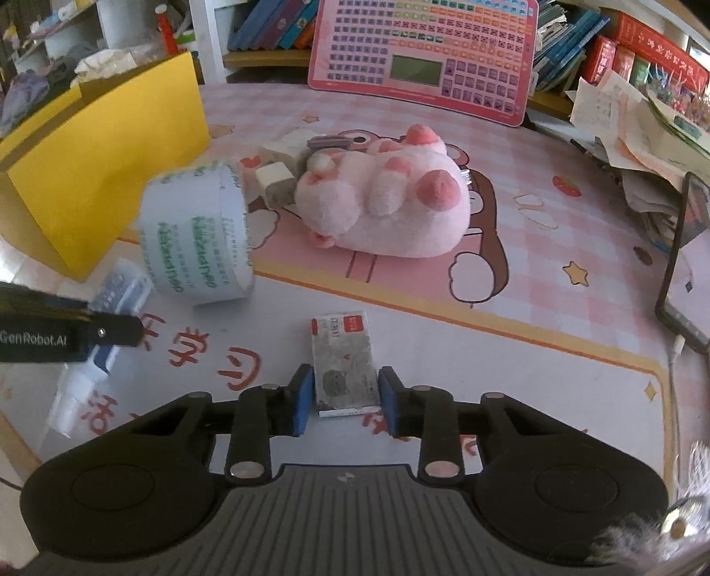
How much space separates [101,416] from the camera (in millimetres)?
152

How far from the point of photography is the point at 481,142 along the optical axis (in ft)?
1.09

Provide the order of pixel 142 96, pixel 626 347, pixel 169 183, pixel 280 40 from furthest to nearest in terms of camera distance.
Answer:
pixel 280 40 → pixel 142 96 → pixel 626 347 → pixel 169 183

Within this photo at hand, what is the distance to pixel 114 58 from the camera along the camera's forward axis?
362 millimetres

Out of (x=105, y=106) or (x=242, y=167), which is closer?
(x=105, y=106)

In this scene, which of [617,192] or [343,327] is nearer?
[343,327]

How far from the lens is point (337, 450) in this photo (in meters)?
0.15

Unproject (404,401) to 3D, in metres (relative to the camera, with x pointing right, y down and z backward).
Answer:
(0.018, 0.033, -0.098)

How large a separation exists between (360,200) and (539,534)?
0.563ft

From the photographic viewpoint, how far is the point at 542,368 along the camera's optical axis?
0.17 m

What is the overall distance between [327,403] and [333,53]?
0.47 meters

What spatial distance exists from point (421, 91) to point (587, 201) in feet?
0.86

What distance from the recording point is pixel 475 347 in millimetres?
182

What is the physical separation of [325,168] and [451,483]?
0.17 metres

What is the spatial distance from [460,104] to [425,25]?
12.9 centimetres

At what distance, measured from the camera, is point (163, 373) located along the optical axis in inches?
6.77

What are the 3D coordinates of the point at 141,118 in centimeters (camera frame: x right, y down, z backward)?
(-18.0, -15.6, -22.1)

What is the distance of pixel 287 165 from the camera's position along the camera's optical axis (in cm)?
26.4

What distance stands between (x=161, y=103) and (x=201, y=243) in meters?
0.21

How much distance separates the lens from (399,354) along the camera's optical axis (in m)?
0.18

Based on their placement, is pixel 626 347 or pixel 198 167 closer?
pixel 198 167

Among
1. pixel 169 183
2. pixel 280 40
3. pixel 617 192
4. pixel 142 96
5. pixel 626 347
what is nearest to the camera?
pixel 169 183

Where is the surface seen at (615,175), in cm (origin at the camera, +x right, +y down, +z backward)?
(36.9, -16.3, -31.6)
